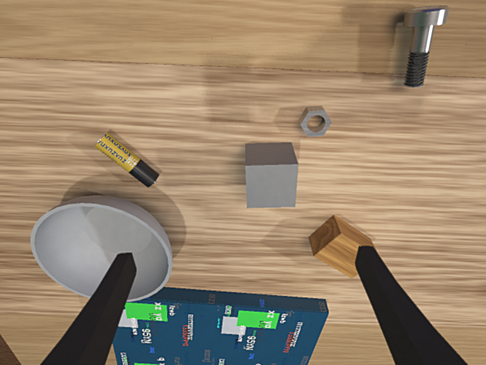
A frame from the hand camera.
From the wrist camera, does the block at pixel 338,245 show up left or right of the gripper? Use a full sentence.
With respect to the fingers, the block at pixel 338,245 is located on the right.
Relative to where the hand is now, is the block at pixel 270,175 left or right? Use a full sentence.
Measured against the claw, the block at pixel 270,175 lies right.
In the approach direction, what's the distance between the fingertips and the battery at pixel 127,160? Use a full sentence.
Projected onto the approach axis, the distance from the fingertips to the battery at pixel 127,160 comes to 5.0 inches.
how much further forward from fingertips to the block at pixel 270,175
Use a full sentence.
In the pointing direction, the distance still to close between the jaws and the block at pixel 270,175 is 4.0 inches.
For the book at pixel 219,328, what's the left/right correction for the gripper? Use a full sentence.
I need to move sideways to line up with the book at pixel 219,328, and the move is 1.0 inches left.
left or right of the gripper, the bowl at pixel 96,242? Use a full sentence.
To line up with the bowl at pixel 96,242, the gripper must shift left.
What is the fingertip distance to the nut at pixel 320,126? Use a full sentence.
The gap from the gripper tips to the nut at pixel 320,126 is around 5.7 inches.
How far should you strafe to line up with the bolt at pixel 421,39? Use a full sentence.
The off-center distance of the bolt at pixel 421,39 from the gripper centerline is 4.2 inches right.
